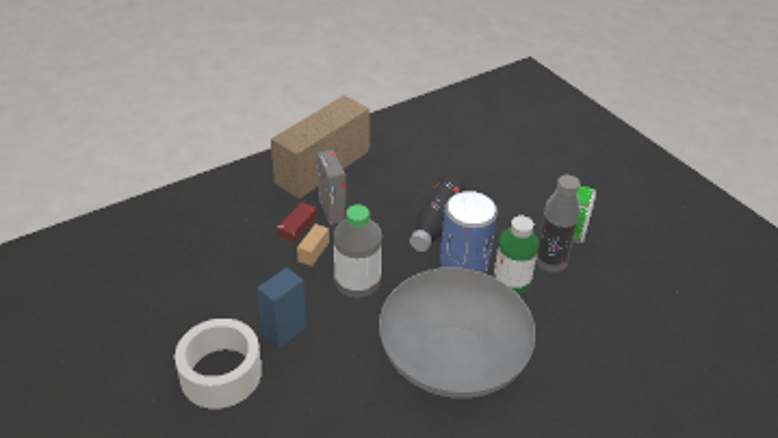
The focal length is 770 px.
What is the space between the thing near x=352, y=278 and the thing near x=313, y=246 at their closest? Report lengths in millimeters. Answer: 39
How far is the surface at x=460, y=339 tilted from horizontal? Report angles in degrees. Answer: 1
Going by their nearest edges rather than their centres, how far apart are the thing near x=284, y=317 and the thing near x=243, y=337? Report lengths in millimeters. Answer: 24
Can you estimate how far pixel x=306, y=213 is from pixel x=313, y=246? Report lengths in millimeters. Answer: 82
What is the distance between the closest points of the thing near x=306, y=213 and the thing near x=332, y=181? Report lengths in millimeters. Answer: 13
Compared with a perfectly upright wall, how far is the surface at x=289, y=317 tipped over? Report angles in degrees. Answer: 0
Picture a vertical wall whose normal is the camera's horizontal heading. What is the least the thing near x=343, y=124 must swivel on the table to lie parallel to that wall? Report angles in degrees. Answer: 49
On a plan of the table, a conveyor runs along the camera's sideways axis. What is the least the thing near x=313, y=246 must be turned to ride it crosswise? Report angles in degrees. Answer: 23
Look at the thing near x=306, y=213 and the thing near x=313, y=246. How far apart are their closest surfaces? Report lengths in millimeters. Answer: 23
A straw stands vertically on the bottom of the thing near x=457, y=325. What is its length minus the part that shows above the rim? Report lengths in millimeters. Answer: 54
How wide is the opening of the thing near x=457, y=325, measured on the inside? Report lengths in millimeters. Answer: 197
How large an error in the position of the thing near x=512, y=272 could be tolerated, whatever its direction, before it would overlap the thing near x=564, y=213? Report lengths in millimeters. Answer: 24
